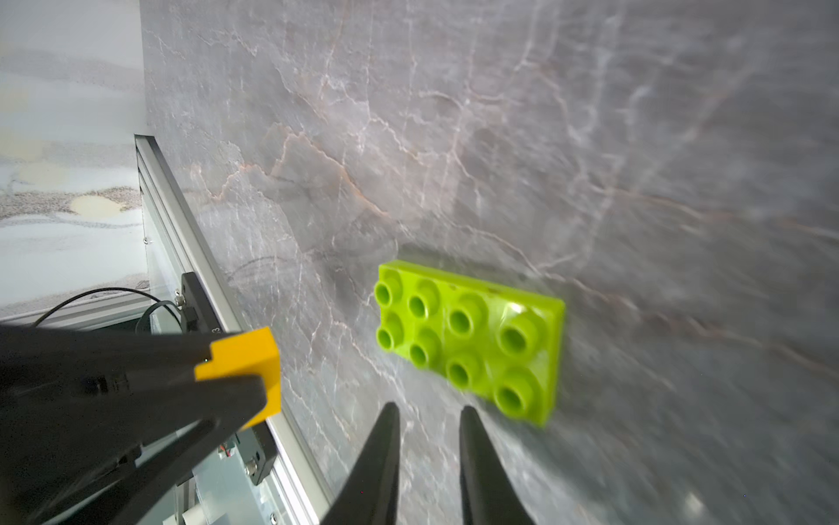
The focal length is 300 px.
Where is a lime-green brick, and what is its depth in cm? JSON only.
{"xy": [472, 341], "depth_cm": 8.7}
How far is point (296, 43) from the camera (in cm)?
13.1
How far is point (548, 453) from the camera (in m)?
0.088
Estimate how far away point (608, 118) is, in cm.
6.5
